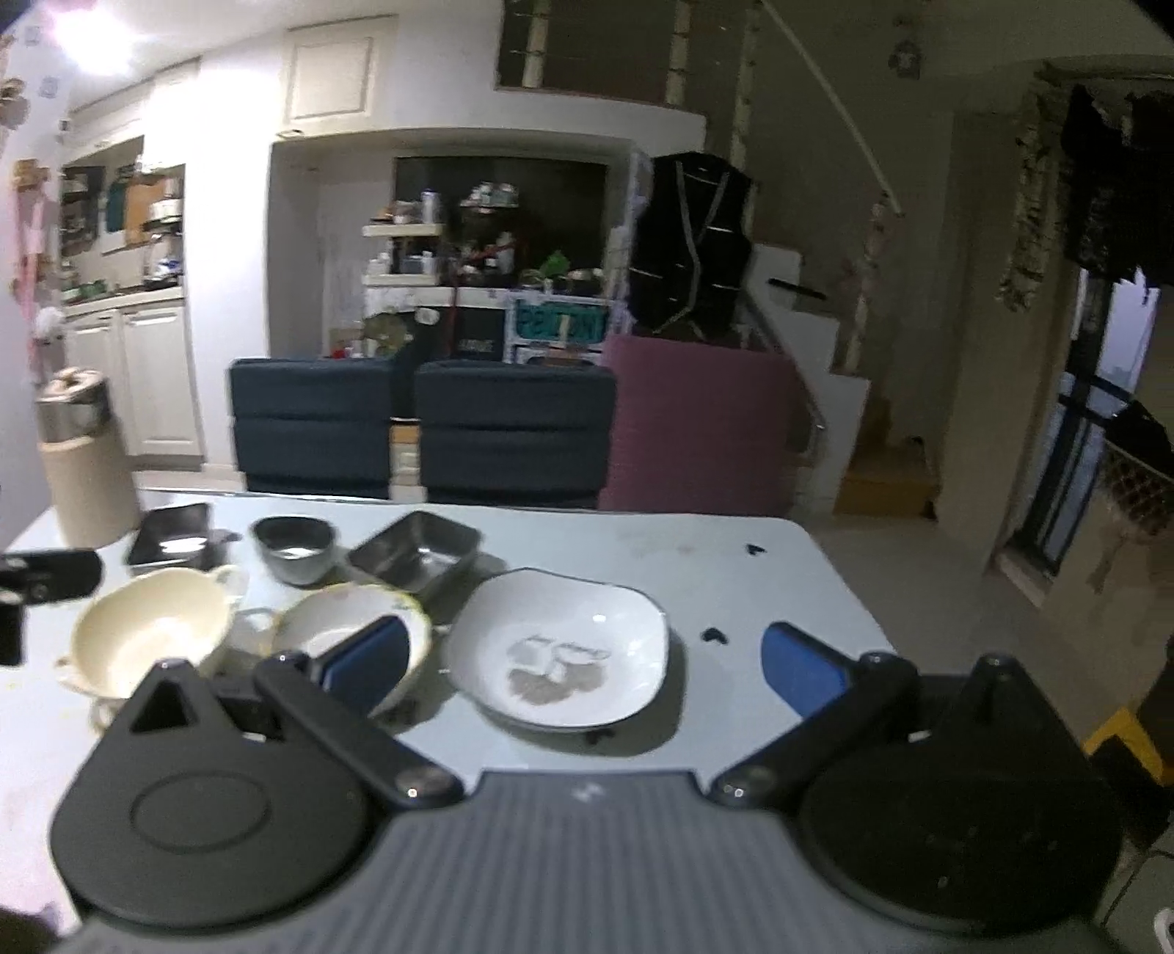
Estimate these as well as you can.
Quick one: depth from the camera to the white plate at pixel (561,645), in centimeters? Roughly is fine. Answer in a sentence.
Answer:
Seen from the camera, the white plate at pixel (561,645) lies at a depth of 51 cm.
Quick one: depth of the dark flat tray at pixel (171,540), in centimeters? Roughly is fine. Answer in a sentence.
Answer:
Seen from the camera, the dark flat tray at pixel (171,540) lies at a depth of 55 cm.
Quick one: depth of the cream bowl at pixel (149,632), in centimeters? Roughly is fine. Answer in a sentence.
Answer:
Seen from the camera, the cream bowl at pixel (149,632) lies at a depth of 41 cm.
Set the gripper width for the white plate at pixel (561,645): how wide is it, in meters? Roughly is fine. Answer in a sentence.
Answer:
The estimated width of the white plate at pixel (561,645) is 0.19 m.
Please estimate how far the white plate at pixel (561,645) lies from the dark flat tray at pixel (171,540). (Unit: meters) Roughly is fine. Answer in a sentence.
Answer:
The 3D distance between the white plate at pixel (561,645) and the dark flat tray at pixel (171,540) comes to 0.52 m.
